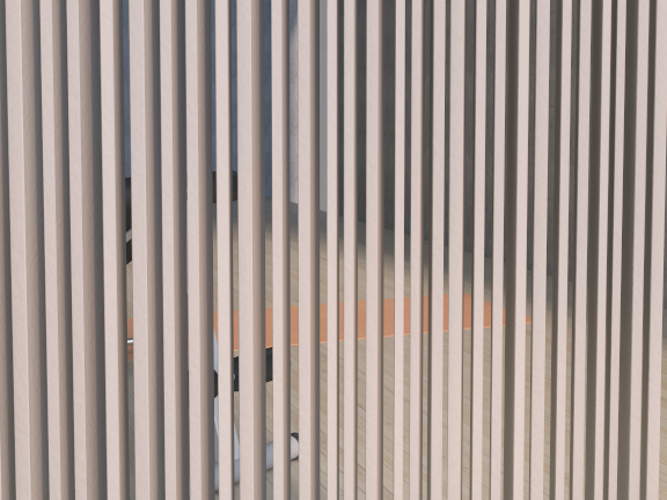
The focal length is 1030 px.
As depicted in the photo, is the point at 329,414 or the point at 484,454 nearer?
the point at 329,414

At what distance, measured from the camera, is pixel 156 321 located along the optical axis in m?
1.13

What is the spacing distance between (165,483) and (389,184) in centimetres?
644

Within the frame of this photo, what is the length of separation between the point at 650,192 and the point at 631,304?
0.49 feet

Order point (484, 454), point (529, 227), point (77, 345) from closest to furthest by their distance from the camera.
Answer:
point (77, 345)
point (484, 454)
point (529, 227)

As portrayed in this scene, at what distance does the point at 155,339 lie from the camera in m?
1.13

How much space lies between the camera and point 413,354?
1.22 metres

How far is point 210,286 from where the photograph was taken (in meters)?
1.16

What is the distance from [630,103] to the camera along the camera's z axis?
1.31 m

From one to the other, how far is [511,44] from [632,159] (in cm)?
22

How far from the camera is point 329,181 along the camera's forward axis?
3.77ft

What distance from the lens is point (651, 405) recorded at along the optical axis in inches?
53.3

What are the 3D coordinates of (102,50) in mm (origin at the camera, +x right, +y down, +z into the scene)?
(-236, -204, 1048)

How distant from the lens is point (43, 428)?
1.11m

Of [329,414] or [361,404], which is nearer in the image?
[329,414]

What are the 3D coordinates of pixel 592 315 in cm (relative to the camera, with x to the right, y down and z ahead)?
(34, 9, 134)

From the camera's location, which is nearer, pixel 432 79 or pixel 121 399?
pixel 121 399

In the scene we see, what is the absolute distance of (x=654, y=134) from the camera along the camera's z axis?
4.28ft

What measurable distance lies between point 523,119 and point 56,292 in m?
0.57

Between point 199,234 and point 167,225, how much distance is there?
4 centimetres

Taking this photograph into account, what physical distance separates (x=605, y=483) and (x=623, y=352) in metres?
0.18

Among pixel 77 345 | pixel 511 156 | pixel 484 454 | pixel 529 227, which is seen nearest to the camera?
pixel 77 345

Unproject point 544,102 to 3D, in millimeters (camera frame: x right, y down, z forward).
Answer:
(258, -180, 1235)
